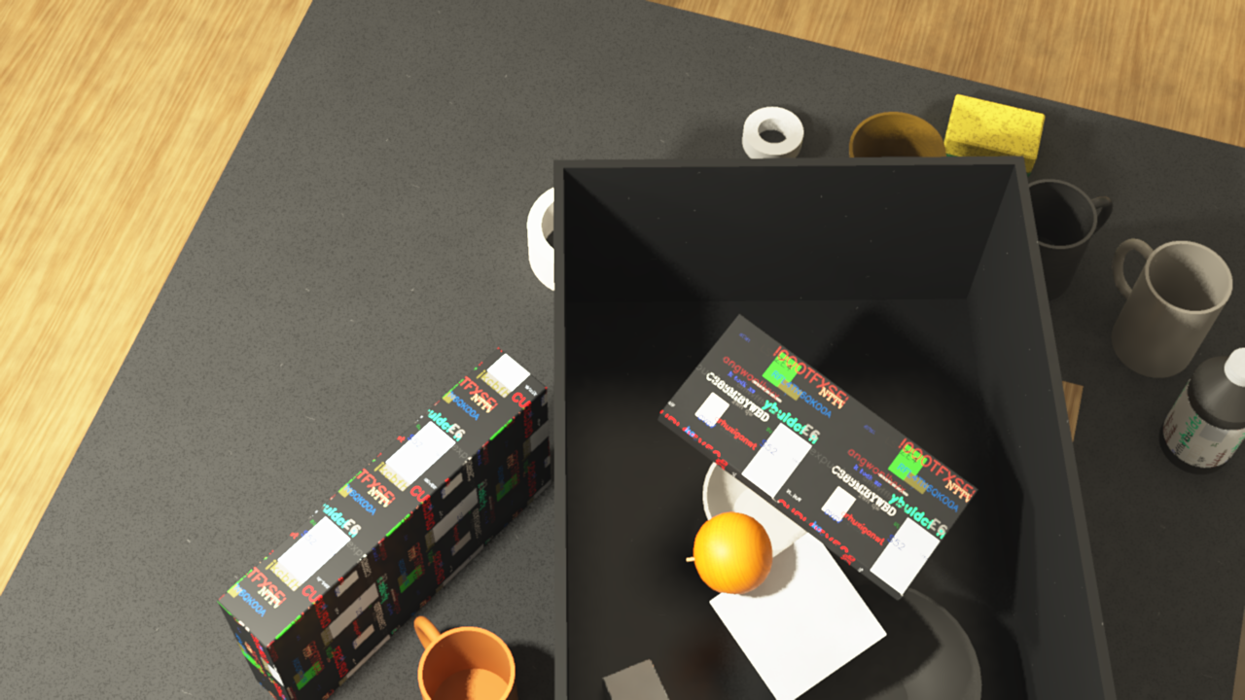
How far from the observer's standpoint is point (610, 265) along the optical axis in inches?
62.71

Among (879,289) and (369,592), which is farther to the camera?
(879,289)

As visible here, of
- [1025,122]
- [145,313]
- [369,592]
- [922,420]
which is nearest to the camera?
[369,592]

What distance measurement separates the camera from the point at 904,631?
146.4 centimetres

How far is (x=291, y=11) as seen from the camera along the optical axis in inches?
113.28

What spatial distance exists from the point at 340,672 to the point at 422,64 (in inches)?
26.24

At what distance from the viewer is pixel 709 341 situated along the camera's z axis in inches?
64.11

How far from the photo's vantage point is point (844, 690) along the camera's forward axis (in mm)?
1455

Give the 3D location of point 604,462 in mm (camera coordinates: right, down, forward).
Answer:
(-16, 101, 1563)

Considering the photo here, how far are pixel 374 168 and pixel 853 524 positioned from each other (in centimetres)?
63.8

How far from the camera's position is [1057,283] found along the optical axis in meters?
1.634

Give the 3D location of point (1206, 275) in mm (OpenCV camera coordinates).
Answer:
(532, -68, 1577)

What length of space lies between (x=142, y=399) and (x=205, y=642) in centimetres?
25.0

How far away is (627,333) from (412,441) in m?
0.322

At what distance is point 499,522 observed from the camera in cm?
151.3

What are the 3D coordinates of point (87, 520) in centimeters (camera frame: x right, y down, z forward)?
(-47.3, 15.1, 152.9)

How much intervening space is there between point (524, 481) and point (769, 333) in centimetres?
29.2

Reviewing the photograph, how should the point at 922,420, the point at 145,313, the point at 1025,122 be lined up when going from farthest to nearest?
the point at 145,313
the point at 1025,122
the point at 922,420

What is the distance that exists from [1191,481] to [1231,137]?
1376 millimetres

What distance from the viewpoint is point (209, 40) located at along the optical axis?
9.328 feet

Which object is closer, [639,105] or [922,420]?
[922,420]

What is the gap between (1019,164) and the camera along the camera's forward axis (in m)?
1.469

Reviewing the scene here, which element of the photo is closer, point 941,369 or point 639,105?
point 941,369
